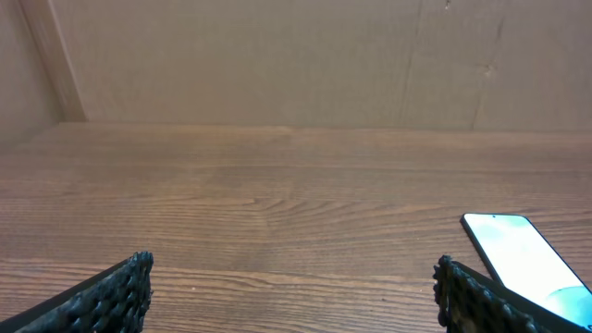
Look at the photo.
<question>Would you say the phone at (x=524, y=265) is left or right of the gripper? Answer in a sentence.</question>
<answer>To reach the phone at (x=524, y=265), the hand has to go right.</answer>
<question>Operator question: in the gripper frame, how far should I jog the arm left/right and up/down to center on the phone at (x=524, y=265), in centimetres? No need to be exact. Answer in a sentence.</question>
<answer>The in-plane displacement from the gripper axis to the phone at (x=524, y=265) amounts to 23 cm right and 15 cm down.</answer>
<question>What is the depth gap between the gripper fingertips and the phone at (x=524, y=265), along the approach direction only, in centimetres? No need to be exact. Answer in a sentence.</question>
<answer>The forward distance from the fingertips along the approach axis to the phone at (x=524, y=265) is 15 cm.</answer>
